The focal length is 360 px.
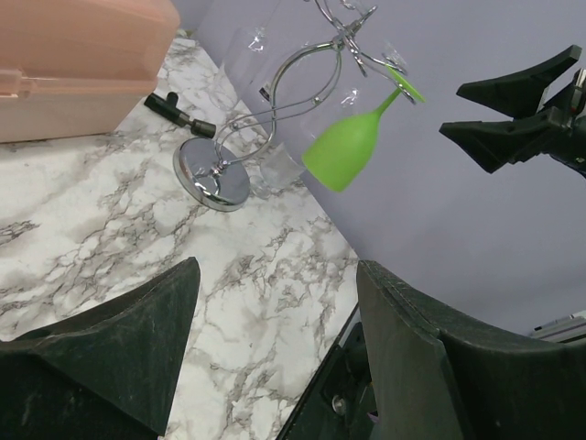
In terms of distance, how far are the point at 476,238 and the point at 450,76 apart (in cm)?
33.2

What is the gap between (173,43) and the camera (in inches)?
30.67

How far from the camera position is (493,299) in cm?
77.8

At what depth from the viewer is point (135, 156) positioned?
21.32 inches

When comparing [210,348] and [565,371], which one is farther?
[210,348]

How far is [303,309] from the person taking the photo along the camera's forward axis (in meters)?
0.627

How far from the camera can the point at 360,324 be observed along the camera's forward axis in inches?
27.87

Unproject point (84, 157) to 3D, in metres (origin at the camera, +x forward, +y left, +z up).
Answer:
(0.480, 0.285, 0.091)

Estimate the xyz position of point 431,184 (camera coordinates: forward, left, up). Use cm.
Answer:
(75.5, -28.8, 8.4)

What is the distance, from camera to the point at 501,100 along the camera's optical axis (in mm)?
437

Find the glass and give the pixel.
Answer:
[347,148]

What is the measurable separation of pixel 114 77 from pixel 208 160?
8.79 inches

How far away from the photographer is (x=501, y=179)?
0.694 m

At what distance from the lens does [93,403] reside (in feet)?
0.224

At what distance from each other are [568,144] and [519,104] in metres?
0.080

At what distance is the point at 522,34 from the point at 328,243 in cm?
51.9

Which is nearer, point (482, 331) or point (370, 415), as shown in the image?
point (482, 331)

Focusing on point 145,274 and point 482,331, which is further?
point 145,274
